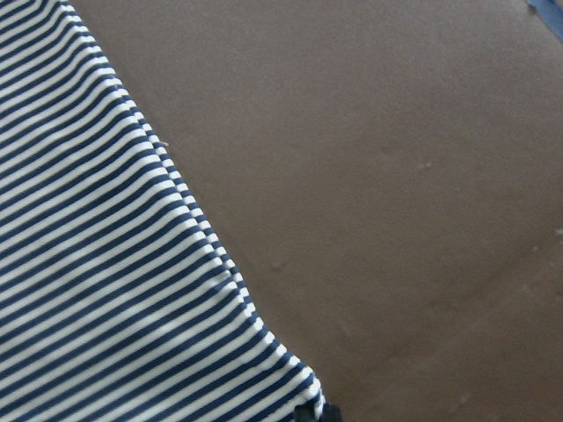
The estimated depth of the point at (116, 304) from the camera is 16.4 centimetres.
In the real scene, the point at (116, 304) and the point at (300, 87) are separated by 12.0 centimetres, point to point.
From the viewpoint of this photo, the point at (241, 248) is 17.0 centimetres away.
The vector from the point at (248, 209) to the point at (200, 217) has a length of 2.1 centimetres.
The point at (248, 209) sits 17.3 centimetres from the camera.
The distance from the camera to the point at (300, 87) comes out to 18.1 centimetres.
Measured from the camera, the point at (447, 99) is 17.8 centimetres away.
